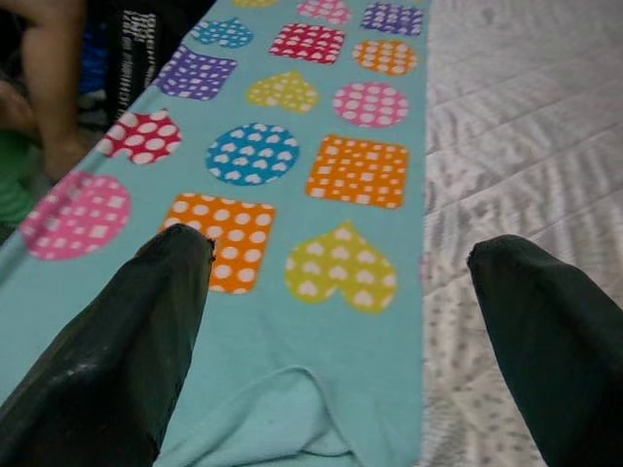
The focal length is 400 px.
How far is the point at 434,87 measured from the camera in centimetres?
72.4

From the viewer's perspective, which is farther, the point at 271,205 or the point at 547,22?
the point at 547,22

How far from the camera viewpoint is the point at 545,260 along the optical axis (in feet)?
0.264

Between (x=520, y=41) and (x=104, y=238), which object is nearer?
(x=104, y=238)

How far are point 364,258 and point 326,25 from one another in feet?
1.942

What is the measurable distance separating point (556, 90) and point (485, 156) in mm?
264

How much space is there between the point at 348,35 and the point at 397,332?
64.8 cm

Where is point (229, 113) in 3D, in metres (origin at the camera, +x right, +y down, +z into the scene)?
(-0.133, -0.191, 0.647)

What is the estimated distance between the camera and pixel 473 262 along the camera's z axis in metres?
0.106

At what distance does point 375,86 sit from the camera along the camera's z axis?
71.3 cm

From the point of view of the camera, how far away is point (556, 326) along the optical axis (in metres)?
0.068

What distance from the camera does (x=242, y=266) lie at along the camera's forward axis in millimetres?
460

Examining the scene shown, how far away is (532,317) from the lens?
7.6 centimetres

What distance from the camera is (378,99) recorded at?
688 mm

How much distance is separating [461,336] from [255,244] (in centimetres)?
25.2

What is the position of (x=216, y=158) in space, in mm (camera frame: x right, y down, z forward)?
(-137, -106, 579)

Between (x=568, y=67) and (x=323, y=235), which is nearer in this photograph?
(x=323, y=235)

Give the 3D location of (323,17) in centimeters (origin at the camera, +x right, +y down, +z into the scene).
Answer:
(2.7, -46.3, 86.0)

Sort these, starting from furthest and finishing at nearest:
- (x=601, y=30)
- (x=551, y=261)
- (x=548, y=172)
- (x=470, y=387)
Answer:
(x=601, y=30)
(x=548, y=172)
(x=470, y=387)
(x=551, y=261)

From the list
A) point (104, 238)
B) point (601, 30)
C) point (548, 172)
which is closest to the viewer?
point (104, 238)

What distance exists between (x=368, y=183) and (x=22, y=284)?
1.412 feet

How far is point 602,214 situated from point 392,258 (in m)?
0.306

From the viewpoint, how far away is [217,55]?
0.750 m
